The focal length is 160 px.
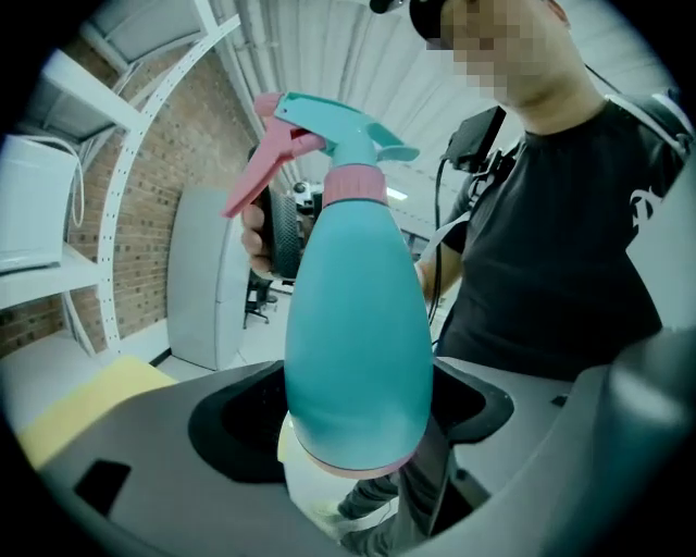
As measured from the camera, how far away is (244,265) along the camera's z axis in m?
1.366

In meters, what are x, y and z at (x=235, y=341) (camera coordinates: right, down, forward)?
(-1.215, 0.628, 1.419)

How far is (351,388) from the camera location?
6.4 cm

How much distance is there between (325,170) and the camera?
3.026 metres

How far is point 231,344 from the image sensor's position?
132.5 cm

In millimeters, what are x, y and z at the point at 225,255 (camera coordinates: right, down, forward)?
(-928, -179, 1009)

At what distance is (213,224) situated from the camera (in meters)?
0.943

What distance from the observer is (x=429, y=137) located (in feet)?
5.080

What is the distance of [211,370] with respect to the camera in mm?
1083

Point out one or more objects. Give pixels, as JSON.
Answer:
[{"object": "teal spray bottle", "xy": [359, 326]}]

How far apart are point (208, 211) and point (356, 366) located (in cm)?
146.0

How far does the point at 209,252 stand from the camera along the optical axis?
966mm
